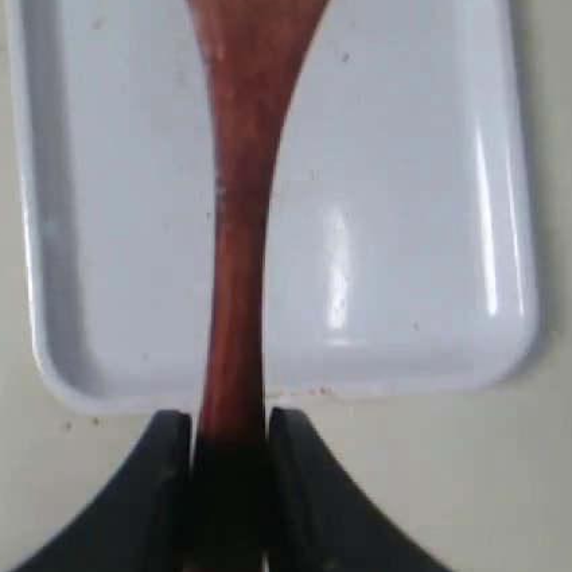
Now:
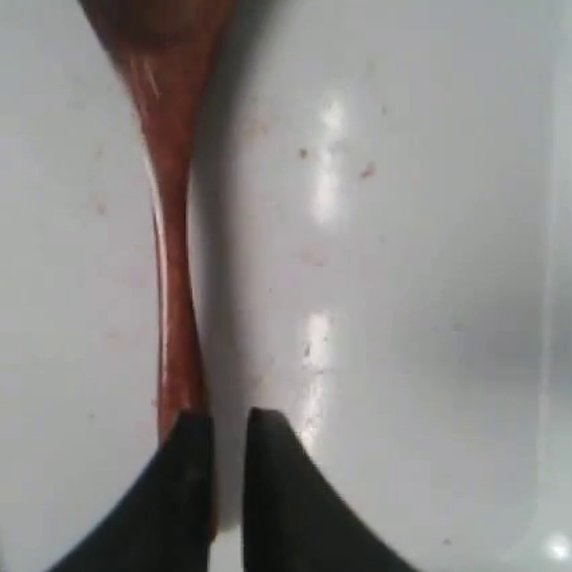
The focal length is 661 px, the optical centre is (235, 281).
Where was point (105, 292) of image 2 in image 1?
[186, 141]
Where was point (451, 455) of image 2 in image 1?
[419, 261]
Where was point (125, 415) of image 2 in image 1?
[193, 231]
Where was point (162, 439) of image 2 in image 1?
[219, 241]
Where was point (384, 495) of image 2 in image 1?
[373, 294]
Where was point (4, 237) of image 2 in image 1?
[124, 103]
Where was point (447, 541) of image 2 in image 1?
[419, 330]
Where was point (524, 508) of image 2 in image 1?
[472, 302]
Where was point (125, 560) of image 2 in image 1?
on the gripper
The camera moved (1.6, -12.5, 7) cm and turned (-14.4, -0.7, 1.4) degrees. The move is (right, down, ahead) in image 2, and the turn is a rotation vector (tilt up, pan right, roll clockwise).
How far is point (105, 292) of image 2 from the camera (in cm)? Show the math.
In image 1: (186, 141)
Lens distortion: small
Without the rotation = (186, 141) rotated by (14.4, 0.7, -1.4) degrees = (184, -45)
Disparity in y = -45 − 292 = -337 px
Pixels from centre = -45 − 281 = -326 px
Depth = (focal length × move down − pixels from centre × move ahead) ÷ disparity = (661 × (-12.5) − (-326) × 7) ÷ (-337) = (-8262.5 − (-2282)) ÷ (-337) = -5980.5 ÷ (-337) = 17.7 cm
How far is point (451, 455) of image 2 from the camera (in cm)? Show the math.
In image 1: (419, 261)
Lens distortion: small
Without the rotation = (419, 261) rotated by (14.4, 0.7, -1.4) degrees = (433, 85)
Disparity in y = 85 − 455 = -370 px
Pixels from centre = 85 − 281 = -196 px
Depth = (focal length × move down − pixels from centre × move ahead) ÷ disparity = (661 × (-12.5) − (-196) × 7) ÷ (-370) = (-8262.5 − (-1372)) ÷ (-370) = -6890.5 ÷ (-370) = 18.6 cm
